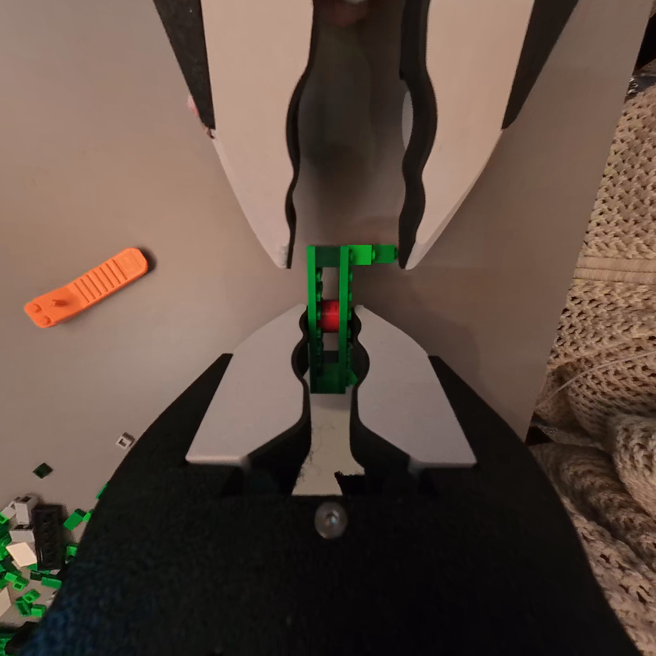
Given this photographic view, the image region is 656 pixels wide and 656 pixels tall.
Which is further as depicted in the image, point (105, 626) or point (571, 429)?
point (571, 429)

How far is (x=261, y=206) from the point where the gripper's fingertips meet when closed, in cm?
6.3

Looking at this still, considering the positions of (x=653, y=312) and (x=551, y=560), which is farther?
(x=653, y=312)

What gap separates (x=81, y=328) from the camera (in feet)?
0.551

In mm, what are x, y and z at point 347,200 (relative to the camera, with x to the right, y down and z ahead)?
(11, -71, 152)

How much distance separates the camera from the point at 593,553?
160 millimetres

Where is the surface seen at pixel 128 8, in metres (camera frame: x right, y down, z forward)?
(-0.095, -0.153, 0.131)

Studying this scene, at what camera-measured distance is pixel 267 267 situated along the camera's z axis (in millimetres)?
160

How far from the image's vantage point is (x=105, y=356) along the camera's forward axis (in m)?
0.172

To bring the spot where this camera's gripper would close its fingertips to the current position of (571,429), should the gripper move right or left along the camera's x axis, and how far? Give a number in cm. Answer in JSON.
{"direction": "right", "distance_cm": 26.9}

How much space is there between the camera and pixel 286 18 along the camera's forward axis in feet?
0.216

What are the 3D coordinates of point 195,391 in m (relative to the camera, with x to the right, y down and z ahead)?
(-0.039, 0.018, 0.080)

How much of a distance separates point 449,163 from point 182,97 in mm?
140

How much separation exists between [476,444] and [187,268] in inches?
6.41

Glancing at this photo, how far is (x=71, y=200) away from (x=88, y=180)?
0.015m

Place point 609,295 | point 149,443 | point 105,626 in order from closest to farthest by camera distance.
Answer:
point 105,626 < point 149,443 < point 609,295

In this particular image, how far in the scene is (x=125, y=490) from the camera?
0.057 meters

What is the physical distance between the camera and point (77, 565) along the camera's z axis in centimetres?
4.7

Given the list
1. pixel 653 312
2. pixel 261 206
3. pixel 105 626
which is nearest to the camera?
pixel 105 626

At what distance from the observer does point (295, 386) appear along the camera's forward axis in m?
0.082

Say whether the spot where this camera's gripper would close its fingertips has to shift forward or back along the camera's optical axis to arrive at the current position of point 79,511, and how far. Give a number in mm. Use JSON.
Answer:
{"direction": "forward", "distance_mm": 53}

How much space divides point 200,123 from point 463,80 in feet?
0.424

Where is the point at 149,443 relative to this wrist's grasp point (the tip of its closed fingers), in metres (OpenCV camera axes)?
(-0.044, 0.037, -0.078)

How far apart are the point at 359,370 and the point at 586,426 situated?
0.295 m

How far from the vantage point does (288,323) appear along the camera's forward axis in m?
0.112

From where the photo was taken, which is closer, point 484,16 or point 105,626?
point 105,626

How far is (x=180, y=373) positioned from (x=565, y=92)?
26.3 centimetres
